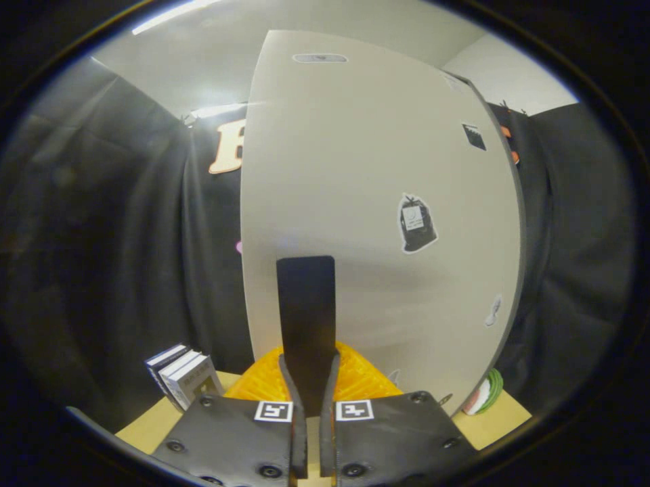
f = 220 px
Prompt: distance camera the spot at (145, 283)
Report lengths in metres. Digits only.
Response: 0.595

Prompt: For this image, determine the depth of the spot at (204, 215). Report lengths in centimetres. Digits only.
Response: 77.8

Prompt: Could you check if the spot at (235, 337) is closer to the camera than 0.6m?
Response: no

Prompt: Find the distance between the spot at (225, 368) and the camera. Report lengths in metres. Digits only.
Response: 0.706

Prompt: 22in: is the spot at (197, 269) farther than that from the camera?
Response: yes

